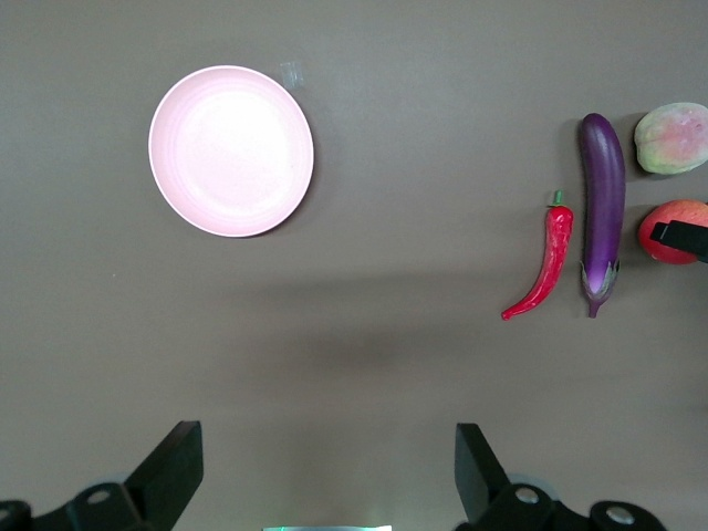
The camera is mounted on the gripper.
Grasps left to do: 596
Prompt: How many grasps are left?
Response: There are 596 grasps left to do.

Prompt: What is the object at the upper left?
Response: A pale pink plate.

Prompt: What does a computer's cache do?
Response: It keeps frequently used data close at hand so it can be reached faster.

Prompt: fingertips to the pink plate at (230, 149), full move in tool frame pls
(Unit: inches)
Response: left by 5.7, up by 7.0, forward by 14.8

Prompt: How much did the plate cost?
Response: Can't tell from the photo.

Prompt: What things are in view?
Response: A plate, chili pepper, eggplant, two round fruits, tape and black gripper parts.

